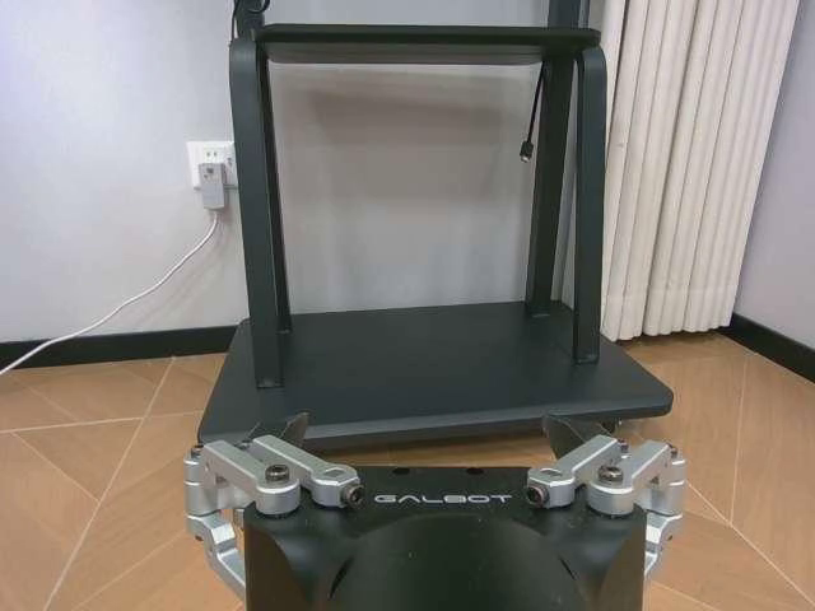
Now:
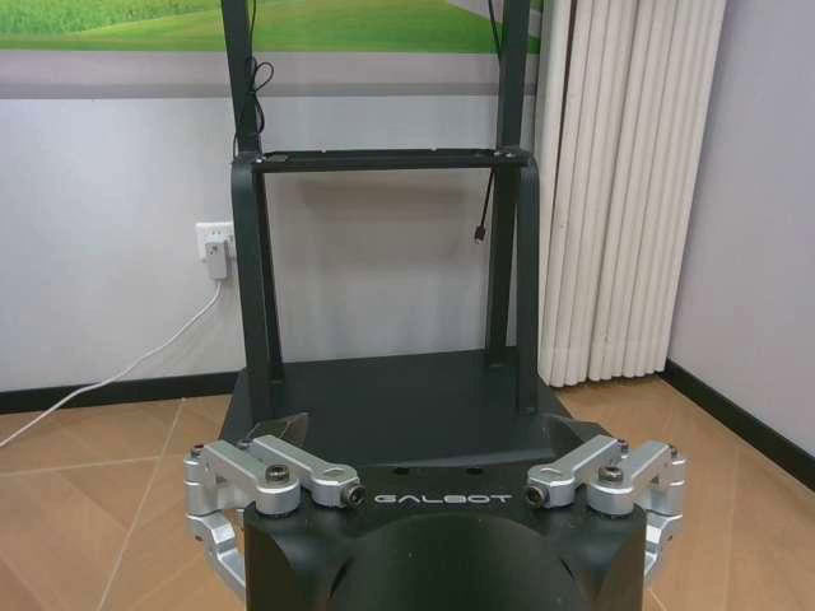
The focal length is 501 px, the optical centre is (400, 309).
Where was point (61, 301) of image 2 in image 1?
[27, 235]
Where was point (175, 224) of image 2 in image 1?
[162, 143]
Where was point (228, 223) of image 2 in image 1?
[226, 142]
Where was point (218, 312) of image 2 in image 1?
[214, 252]
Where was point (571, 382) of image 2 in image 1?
[625, 336]
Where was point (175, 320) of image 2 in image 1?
[163, 261]
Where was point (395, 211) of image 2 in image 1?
[422, 133]
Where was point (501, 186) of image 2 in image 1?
[551, 93]
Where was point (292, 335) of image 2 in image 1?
[301, 282]
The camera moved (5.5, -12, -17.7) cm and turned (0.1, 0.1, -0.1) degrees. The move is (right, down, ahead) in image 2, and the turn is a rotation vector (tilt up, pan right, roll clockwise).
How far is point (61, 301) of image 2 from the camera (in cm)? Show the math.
In image 1: (27, 235)
Lens distortion: small
With the camera's turn undone = (27, 235) rotated by (-0.1, -0.1, 0.1) degrees = (26, 235)
Parallax in y = 235 - 301 = -66 px
Pixels from centre = 235 - 309 = -74 px
Depth = (focal length · move down - pixels from centre · move ahead) / parallax = (501 · (-12) - (-74) · (-17.7)) / (-66) = (-6012 - 1309.8) / (-66) = -7321.8 / (-66) = 110.9 cm
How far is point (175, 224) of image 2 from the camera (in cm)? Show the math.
In image 1: (162, 143)
Lens distortion: small
With the camera's turn undone = (162, 143) rotated by (-0.1, -0.1, 0.1) degrees = (161, 143)
Parallax in y = 143 - 224 = -81 px
Pixels from centre = 143 - 309 = -166 px
Depth = (focal length · move down - pixels from centre · move ahead) / parallax = (501 · (-12) - (-166) · (-17.7)) / (-81) = (-6012 - 2938.2) / (-81) = -8950.2 / (-81) = 110.5 cm
